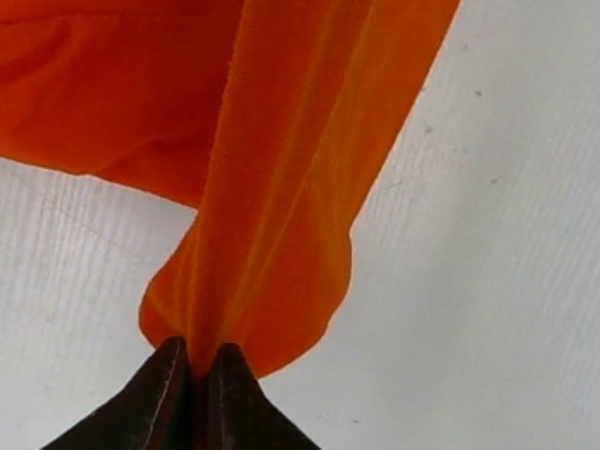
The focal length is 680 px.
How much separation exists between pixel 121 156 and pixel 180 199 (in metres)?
0.030

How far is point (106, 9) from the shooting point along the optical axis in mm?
250

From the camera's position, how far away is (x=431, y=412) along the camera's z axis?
33.8 centimetres

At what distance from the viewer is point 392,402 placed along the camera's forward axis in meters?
0.332

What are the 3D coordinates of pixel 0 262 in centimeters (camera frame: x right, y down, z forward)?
(-12.7, 1.6, 27.4)

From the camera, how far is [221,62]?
26.4cm

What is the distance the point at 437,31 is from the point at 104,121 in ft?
0.435

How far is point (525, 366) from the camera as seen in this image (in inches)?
13.41

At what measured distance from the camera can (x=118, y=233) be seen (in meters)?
0.281

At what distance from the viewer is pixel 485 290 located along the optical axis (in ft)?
1.063

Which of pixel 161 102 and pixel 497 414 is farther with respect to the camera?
pixel 497 414

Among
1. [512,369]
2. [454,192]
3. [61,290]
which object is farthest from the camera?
[512,369]

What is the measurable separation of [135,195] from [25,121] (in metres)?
0.053

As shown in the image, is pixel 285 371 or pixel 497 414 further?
pixel 497 414

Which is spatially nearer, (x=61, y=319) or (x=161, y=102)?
(x=161, y=102)

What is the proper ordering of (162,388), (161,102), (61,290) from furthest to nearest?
1. (61,290)
2. (161,102)
3. (162,388)

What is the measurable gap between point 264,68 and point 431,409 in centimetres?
24.8

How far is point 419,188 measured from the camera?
303 millimetres

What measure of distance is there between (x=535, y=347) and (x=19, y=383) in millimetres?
246

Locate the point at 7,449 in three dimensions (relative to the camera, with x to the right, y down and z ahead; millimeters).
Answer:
(-138, 106, 298)

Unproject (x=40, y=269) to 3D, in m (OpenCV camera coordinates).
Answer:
(-0.111, 0.019, 0.278)

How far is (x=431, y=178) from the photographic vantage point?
0.303m

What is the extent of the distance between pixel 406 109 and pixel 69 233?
0.484 ft
